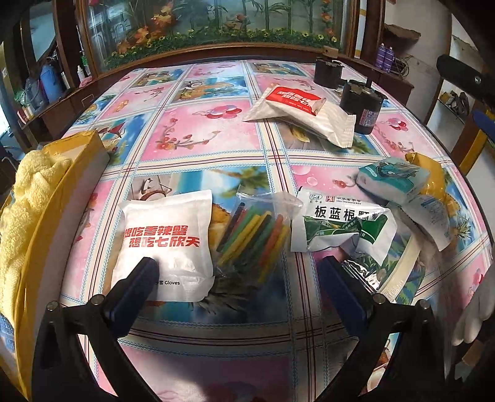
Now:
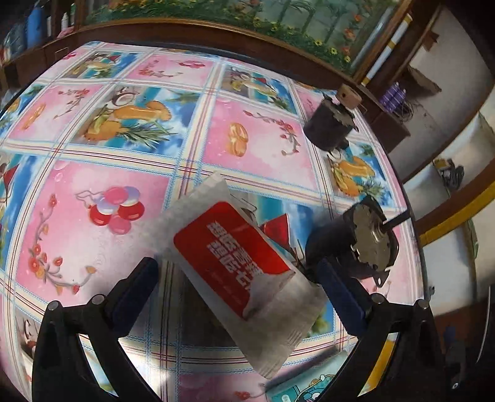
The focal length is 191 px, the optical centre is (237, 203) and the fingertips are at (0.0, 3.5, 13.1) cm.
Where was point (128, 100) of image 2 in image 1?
[199, 84]
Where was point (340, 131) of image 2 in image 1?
[334, 73]
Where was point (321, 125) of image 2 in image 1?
[321, 73]
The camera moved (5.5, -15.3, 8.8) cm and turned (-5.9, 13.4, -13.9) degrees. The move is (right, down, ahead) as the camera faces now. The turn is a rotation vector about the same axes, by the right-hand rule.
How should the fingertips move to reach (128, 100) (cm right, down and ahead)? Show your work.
In image 1: (199, 84)
Lens distortion: too large to triangulate
Depth by eye: about 18.4 cm
Right of the camera: about -13.6 cm
Down from the camera: about -12.7 cm
Offset = (right, down, depth) - fingertips = (-13.6, -12.7, 18.4) - (0.0, 3.5, 13.1) = (-13.6, -16.2, 5.3) cm
Between the fingers? no
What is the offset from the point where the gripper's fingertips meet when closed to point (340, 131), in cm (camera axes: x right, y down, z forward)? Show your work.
In image 1: (334, 73)
Lens distortion: too large to triangulate
Depth by eye: about 21.4 cm
Right of the camera: about 13.6 cm
Down from the camera: about -9.5 cm
Offset = (right, down, depth) - fingertips = (13.6, -9.5, 21.4) - (0.0, 3.5, 13.1) = (13.6, -13.0, 8.3) cm
Between the fingers? no
